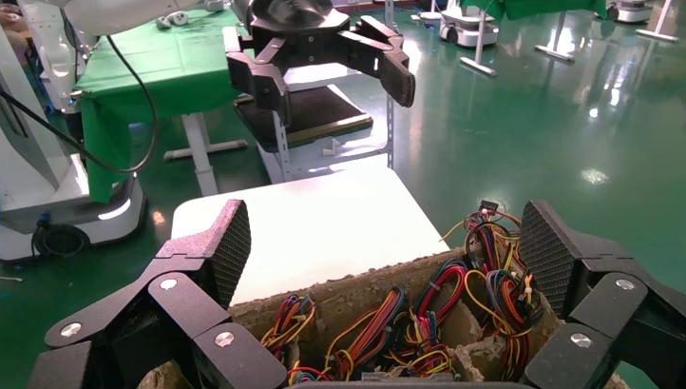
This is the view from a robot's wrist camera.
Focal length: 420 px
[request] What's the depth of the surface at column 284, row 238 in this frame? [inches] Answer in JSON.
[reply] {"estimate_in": 37.0}
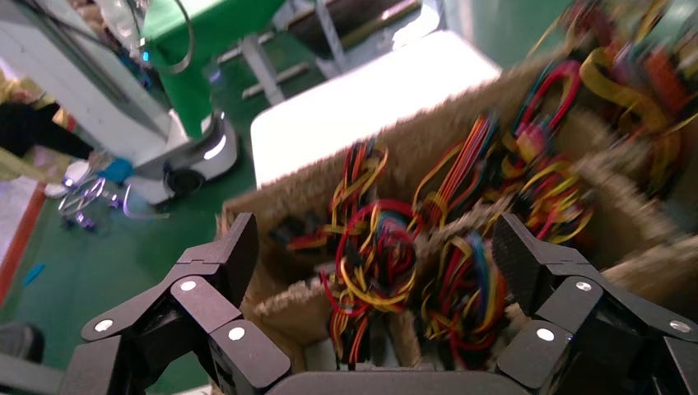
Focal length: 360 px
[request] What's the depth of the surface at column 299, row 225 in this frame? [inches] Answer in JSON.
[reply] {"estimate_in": 12.2}
